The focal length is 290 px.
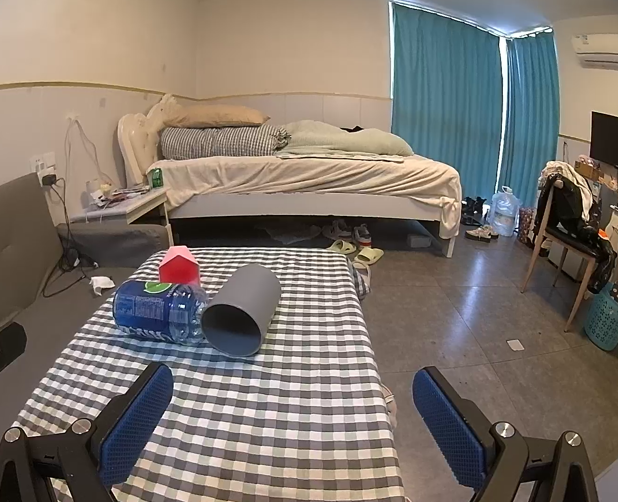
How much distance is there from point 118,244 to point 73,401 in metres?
0.887

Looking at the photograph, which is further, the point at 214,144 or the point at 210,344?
the point at 214,144

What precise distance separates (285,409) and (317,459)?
5.9 cm

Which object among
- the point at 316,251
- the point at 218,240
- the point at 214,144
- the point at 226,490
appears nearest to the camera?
the point at 226,490

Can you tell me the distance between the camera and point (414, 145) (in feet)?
10.003

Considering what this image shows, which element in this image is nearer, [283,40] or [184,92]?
[184,92]

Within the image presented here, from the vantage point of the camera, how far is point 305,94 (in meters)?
2.840

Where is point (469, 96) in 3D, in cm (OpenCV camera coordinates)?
(197.4, -194.9, 278.8)

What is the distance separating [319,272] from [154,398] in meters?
0.414

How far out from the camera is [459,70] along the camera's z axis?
8.735 feet

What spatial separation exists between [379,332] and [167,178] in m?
1.481

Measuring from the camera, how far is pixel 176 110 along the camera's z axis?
1.979 meters

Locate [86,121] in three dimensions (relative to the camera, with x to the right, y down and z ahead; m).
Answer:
(-1.196, -0.765, 1.123)

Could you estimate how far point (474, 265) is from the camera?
1.750 metres

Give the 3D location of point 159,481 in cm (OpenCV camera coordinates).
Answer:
(-11.7, 17.7, 14.9)

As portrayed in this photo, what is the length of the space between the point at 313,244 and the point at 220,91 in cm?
218.1

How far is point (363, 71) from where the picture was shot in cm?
274.9

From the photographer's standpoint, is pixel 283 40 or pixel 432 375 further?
pixel 283 40

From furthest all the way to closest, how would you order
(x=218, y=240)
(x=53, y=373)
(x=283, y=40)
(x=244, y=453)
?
(x=283, y=40)
(x=218, y=240)
(x=53, y=373)
(x=244, y=453)

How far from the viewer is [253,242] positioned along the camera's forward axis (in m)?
1.925

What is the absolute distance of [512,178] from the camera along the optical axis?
9.574ft

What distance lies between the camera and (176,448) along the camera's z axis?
0.595 ft

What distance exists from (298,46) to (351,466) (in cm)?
345.8
